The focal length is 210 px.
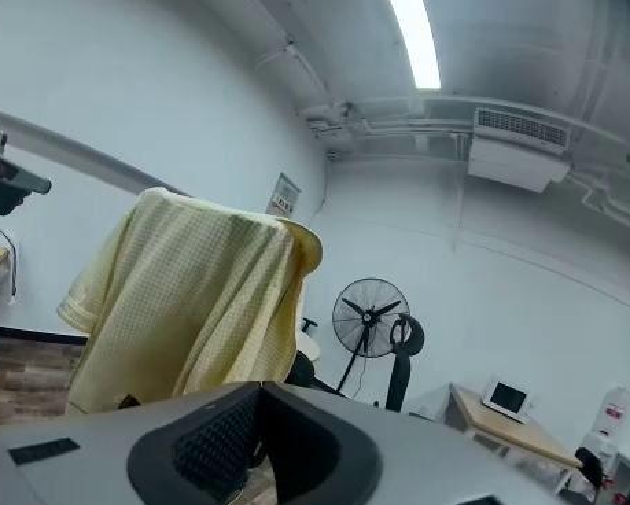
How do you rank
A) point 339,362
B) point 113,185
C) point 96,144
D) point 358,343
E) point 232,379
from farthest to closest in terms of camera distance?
point 339,362
point 358,343
point 113,185
point 96,144
point 232,379

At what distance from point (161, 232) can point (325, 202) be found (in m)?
2.888

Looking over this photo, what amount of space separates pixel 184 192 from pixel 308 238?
160.7cm

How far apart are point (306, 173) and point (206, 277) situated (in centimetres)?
269.7

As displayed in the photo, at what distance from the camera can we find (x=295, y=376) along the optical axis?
32.4 cm

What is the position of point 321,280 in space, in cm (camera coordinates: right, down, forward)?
(9.3, 35.8, 267.6)

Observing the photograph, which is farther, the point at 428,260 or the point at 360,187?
the point at 360,187

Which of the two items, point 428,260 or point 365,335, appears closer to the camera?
point 365,335

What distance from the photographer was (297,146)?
2458mm

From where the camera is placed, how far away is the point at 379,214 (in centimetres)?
262.7

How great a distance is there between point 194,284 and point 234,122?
2.001 meters

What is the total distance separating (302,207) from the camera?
2770 mm

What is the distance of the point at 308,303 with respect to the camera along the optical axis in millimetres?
2642

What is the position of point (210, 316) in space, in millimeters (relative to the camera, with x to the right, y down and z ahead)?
(-128, 78, 226)

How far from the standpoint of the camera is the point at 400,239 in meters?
2.439

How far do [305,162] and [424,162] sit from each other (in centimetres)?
150.3

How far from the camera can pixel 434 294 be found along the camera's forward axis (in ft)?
6.928

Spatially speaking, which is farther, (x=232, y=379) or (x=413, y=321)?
(x=413, y=321)

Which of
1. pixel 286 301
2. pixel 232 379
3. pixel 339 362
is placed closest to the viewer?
pixel 232 379

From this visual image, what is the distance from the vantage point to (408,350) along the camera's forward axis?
0.808 metres

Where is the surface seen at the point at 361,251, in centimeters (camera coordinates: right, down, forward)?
(56.9, -1.3, 258.6)

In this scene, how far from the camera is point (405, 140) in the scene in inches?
102.52

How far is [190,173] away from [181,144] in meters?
0.240
